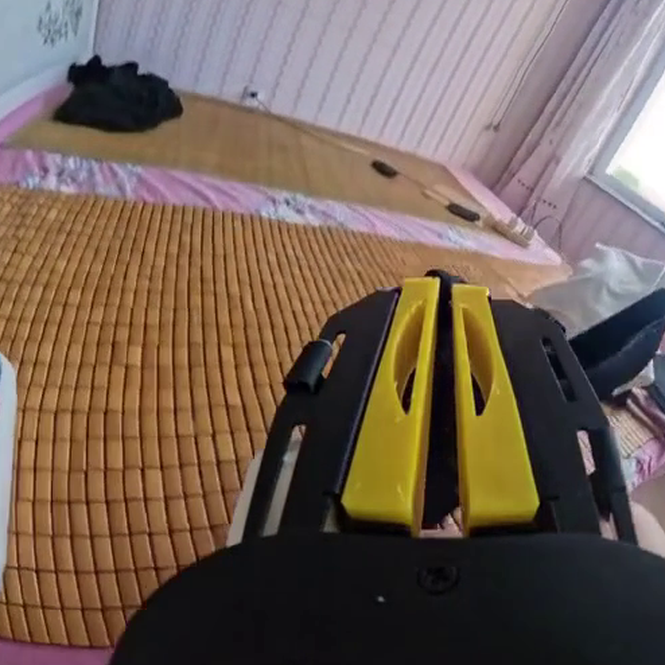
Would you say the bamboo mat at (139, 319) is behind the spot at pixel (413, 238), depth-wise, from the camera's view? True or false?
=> False
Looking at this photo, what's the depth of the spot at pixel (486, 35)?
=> 184.5 cm.
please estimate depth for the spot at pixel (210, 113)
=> It's 166.5 cm away.
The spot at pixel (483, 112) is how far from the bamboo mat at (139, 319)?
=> Around 263.0 cm.
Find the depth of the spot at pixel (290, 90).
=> Roughly 195.9 cm from the viewpoint.
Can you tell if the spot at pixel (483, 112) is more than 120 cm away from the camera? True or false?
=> True
